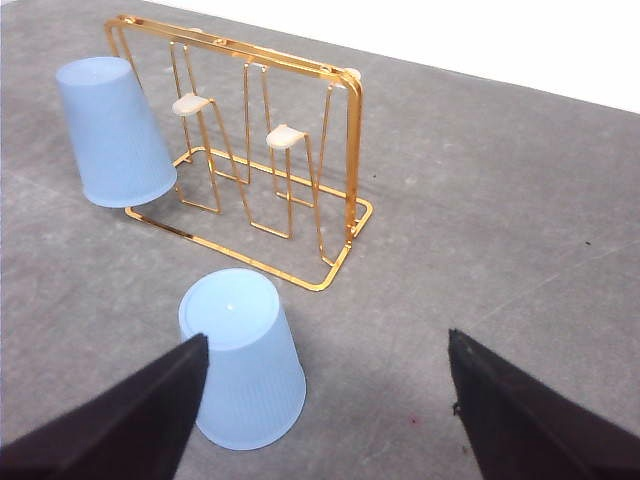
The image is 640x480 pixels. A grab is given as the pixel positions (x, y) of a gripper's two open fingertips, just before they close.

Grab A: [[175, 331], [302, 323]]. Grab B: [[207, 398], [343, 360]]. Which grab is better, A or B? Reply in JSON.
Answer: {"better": "A", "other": "slips"}

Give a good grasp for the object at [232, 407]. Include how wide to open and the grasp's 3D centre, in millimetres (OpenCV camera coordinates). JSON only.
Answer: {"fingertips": [[171, 365], [303, 329]], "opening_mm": 80, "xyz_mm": [-53, 65, 273]}

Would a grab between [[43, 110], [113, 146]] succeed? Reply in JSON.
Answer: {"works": false, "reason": "slips"}

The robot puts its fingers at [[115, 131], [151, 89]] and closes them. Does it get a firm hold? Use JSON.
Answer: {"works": false, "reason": "blocked"}

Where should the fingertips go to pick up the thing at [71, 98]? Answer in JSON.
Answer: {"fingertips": [[53, 113], [155, 103]]}

